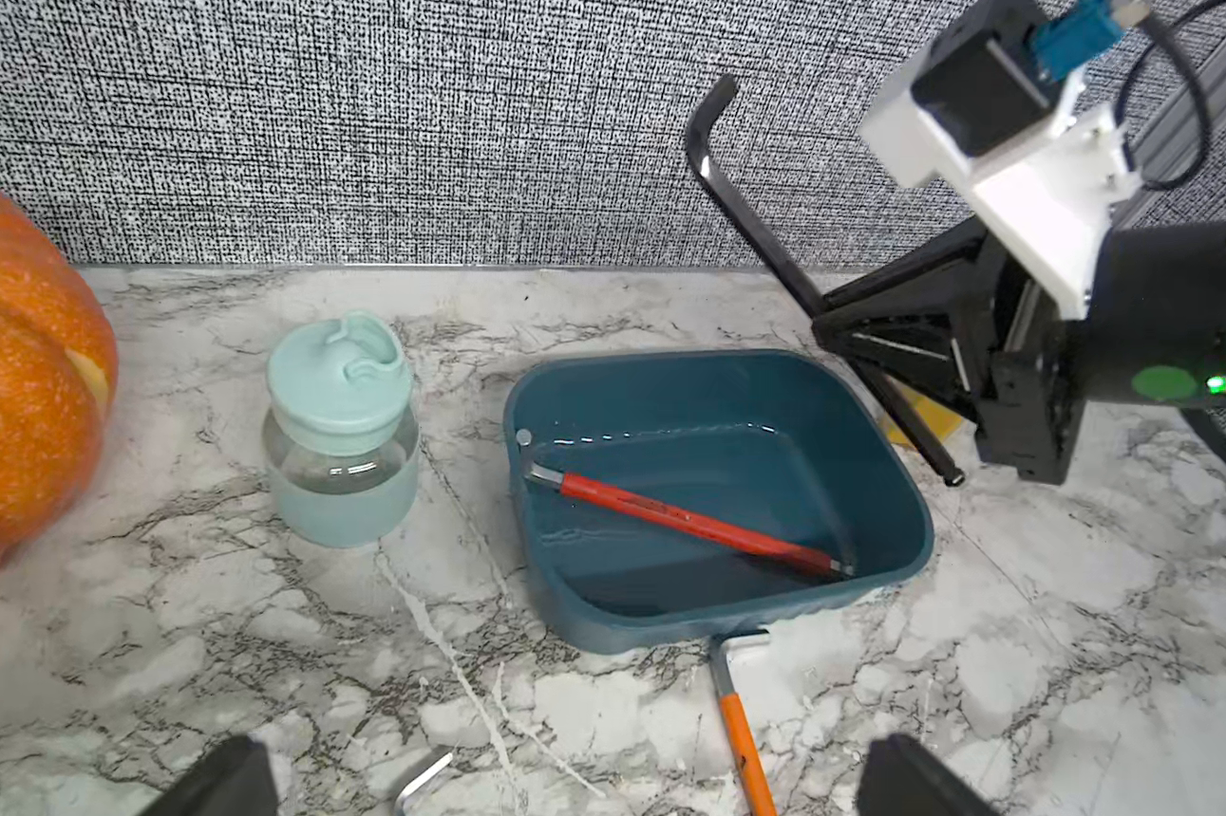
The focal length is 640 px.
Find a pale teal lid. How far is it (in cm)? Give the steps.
Position in the image: (336, 362)
Endpoints: (273, 406), (408, 367)
Span in the image = √((408 - 273)² + (406 - 367)²) = 141 px
Real span ≈ 6.2 cm
Depth = focal length · real span / span in the image = 640 · 6.2 / 141 = 28.1 cm
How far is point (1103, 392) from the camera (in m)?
0.209
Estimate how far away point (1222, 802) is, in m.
0.365
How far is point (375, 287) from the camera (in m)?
0.485
